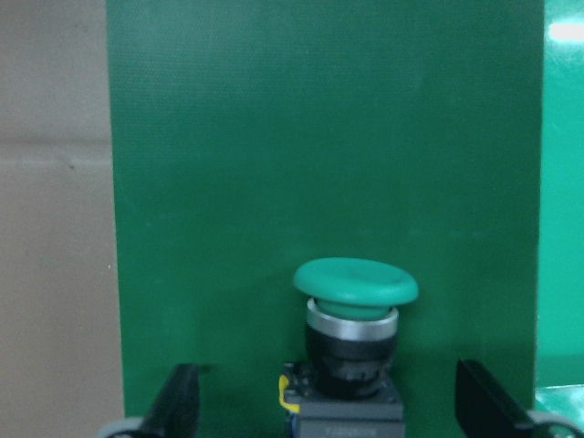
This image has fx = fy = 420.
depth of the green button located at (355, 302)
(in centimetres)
13.5 centimetres
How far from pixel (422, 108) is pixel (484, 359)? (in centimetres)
9.2 centimetres
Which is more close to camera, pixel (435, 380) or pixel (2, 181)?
pixel (435, 380)
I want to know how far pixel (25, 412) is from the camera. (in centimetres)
21.7 centimetres
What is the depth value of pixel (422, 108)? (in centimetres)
14.3 centimetres
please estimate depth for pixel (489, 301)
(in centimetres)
14.9 centimetres
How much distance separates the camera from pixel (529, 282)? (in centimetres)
15.0 centimetres
